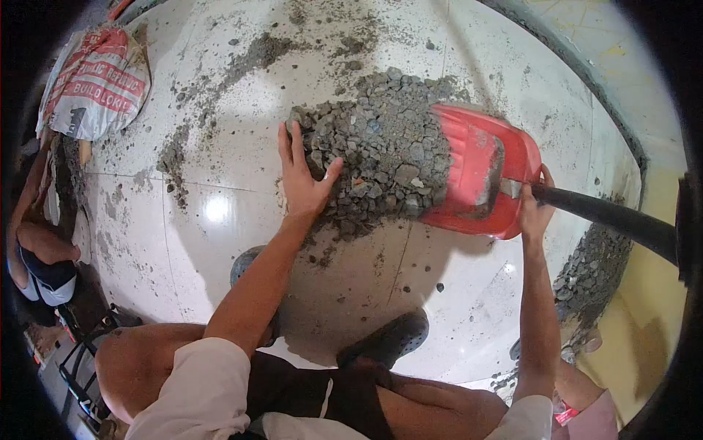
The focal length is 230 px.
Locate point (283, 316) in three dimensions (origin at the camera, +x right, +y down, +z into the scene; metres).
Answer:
(-0.171, 0.219, 0.524)

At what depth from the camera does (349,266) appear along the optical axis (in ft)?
1.57

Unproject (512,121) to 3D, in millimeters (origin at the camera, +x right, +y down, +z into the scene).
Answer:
(369, -247, 369)

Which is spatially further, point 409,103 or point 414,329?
point 414,329

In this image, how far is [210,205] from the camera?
1.398ft

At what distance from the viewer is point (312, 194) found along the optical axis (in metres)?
0.35

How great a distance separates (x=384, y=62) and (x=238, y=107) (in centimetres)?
30.0

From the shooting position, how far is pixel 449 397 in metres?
0.26

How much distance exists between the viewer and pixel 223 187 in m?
0.41

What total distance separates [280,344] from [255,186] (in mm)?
415

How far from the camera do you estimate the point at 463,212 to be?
43.0 centimetres

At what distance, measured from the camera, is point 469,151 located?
0.39m

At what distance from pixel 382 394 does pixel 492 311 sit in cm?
43.4

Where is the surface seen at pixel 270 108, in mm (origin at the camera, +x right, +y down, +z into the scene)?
(-153, -231, 365)

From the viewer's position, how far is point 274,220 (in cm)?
43.8

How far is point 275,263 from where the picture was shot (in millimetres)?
326

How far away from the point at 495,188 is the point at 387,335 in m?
0.43

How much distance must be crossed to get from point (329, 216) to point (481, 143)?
0.35m

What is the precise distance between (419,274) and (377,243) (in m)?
0.13

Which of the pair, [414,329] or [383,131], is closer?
[383,131]
